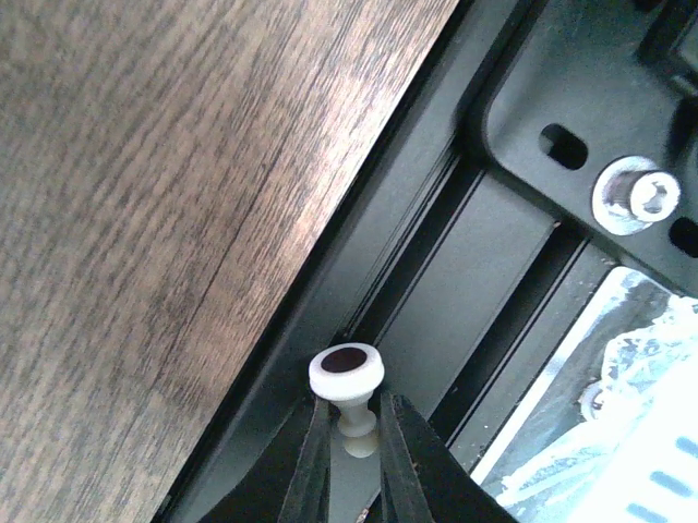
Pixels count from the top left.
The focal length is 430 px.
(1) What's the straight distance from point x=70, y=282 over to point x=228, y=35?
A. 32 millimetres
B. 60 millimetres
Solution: B
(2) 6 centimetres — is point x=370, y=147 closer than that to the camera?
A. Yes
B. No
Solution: B
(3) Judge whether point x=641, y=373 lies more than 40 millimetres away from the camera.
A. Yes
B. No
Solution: A
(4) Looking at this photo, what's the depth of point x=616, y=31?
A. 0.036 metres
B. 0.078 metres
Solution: B
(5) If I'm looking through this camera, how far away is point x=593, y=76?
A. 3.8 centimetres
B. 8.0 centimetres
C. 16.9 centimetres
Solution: B
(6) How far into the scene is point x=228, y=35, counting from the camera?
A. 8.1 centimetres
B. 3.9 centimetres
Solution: A
